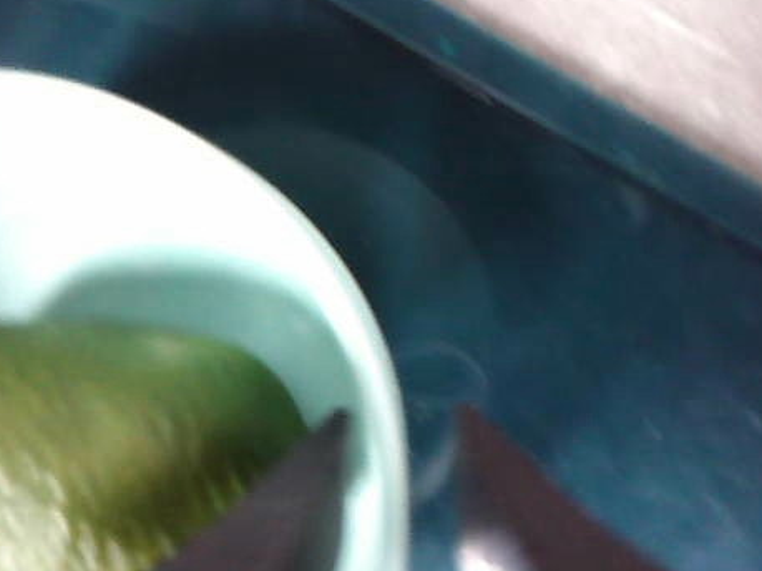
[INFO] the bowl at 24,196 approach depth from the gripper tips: 16 millimeters
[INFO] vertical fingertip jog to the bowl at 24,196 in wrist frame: up 36 millimeters
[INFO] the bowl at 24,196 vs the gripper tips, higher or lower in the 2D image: higher
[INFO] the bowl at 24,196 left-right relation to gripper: left
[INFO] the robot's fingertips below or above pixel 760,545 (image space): above
